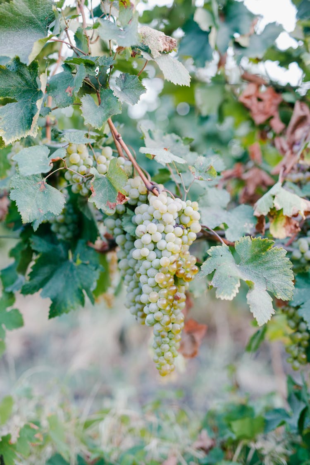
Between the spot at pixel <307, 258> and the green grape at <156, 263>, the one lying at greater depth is the spot at pixel <307, 258>.
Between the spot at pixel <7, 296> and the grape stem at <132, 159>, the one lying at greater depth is the spot at pixel <7, 296>.
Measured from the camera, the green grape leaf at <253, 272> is 550 millimetres away.
